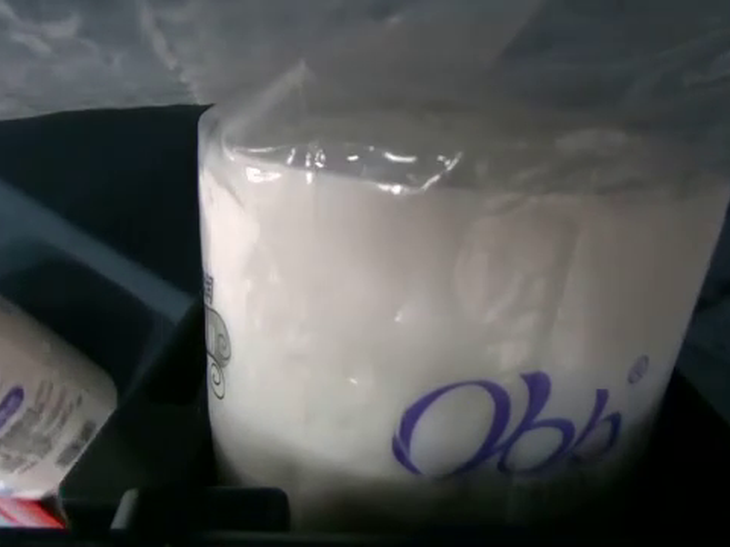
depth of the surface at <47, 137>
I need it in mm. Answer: about 419 mm
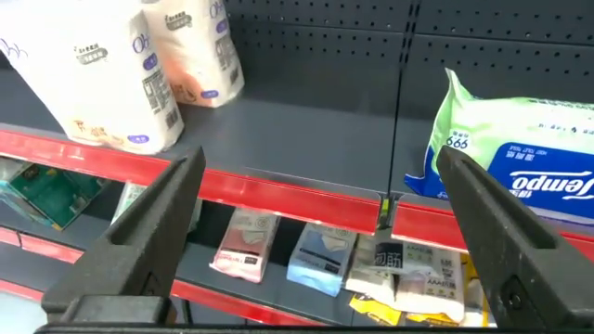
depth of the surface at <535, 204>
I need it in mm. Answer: about 266 mm
